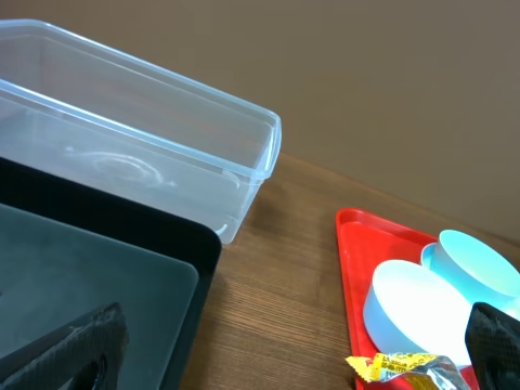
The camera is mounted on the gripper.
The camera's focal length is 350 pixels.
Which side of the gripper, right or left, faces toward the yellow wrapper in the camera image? right
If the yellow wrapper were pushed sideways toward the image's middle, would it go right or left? left
